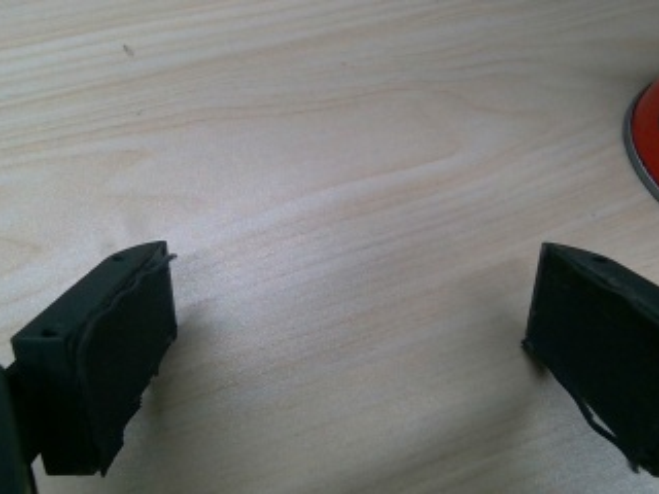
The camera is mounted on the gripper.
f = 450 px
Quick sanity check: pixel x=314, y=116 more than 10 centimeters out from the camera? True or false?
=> true
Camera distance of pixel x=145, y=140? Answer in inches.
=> 5.0 inches
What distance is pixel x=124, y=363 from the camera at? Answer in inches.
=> 2.7 inches
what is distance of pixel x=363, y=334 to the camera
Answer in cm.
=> 10.3 centimeters
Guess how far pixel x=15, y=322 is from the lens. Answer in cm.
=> 10.1 centimeters
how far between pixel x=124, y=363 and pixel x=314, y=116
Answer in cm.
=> 9.3 centimeters
